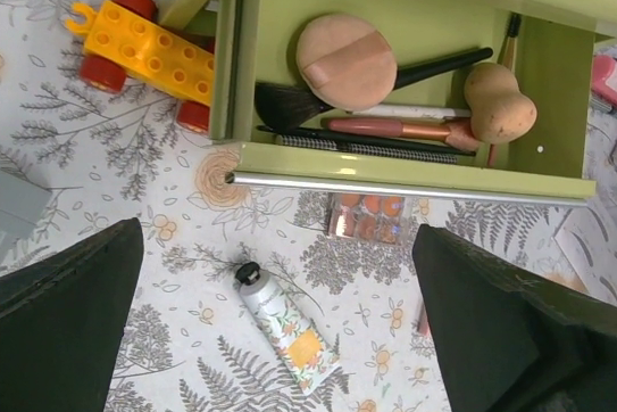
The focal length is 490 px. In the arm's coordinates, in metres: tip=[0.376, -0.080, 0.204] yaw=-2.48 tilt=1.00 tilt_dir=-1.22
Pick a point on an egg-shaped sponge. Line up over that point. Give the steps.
Egg-shaped sponge: at (497, 103)
Where the gripper would land: (154, 221)
Error right in the picture ≈ 0.183 m
Error up in the picture ≈ 0.074 m
Picture right, in the arm's axes = (cos(yaw), sin(yaw)) = (cos(-2.48), sin(-2.48)) = (-0.789, -0.614)
Picture up, in the arm's axes = (-sin(yaw), cos(yaw)) = (0.614, -0.789)
Move = error right × picture right + error up × picture up = 0.183 × (-0.789, -0.614) + 0.074 × (0.614, -0.789) = (-0.099, -0.171) m
Goal = tip + move = (0.376, -0.080) + (-0.099, -0.171) = (0.277, -0.251) m
Length of the move = √((-0.099)² + (-0.171)²) = 0.198 m
Lined up already (within 0.02 m)? 0.198 ≥ 0.02, so no
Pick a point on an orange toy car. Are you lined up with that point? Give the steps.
Orange toy car: at (143, 52)
Where the gripper would land: (154, 221)
Error right in the picture ≈ -0.015 m
Error up in the picture ≈ 0.101 m
Picture right, in the arm's axes = (cos(yaw), sin(yaw)) = (cos(-2.48), sin(-2.48)) = (-0.789, -0.614)
Picture up, in the arm's axes = (-sin(yaw), cos(yaw)) = (0.614, -0.789)
Move = error right × picture right + error up × picture up = -0.015 × (-0.789, -0.614) + 0.101 × (0.614, -0.789) = (0.074, -0.070) m
Goal = tip + move = (0.376, -0.080) + (0.074, -0.070) = (0.450, -0.150) m
Length of the move = √(0.074² + (-0.070)²) = 0.102 m
Lined up (within 0.02 m)? 0.102 ≥ 0.02, so no
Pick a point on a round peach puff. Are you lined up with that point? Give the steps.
Round peach puff: at (344, 58)
Where the gripper would land: (154, 221)
Error right in the picture ≈ 0.081 m
Error up in the picture ≈ 0.091 m
Picture right, in the arm's axes = (cos(yaw), sin(yaw)) = (cos(-2.48), sin(-2.48)) = (-0.789, -0.614)
Picture up, in the arm's axes = (-sin(yaw), cos(yaw)) = (0.614, -0.789)
Move = error right × picture right + error up × picture up = 0.081 × (-0.789, -0.614) + 0.091 × (0.614, -0.789) = (-0.008, -0.122) m
Goal = tip + move = (0.376, -0.080) + (-0.008, -0.122) = (0.368, -0.202) m
Length of the move = √((-0.008)² + (-0.122)²) = 0.122 m
Lined up (within 0.02 m)? 0.122 ≥ 0.02, so no
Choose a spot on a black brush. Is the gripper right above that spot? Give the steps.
Black brush: at (288, 107)
Where the gripper would land: (154, 221)
Error right in the picture ≈ 0.051 m
Error up in the picture ≈ 0.063 m
Picture right, in the arm's axes = (cos(yaw), sin(yaw)) = (cos(-2.48), sin(-2.48)) = (-0.789, -0.614)
Picture up, in the arm's axes = (-sin(yaw), cos(yaw)) = (0.614, -0.789)
Move = error right × picture right + error up × picture up = 0.051 × (-0.789, -0.614) + 0.063 × (0.614, -0.789) = (-0.002, -0.081) m
Goal = tip + move = (0.376, -0.080) + (-0.002, -0.081) = (0.374, -0.161) m
Length of the move = √((-0.002)² + (-0.081)²) = 0.081 m
Lined up (within 0.02 m)? 0.081 ≥ 0.02, so no
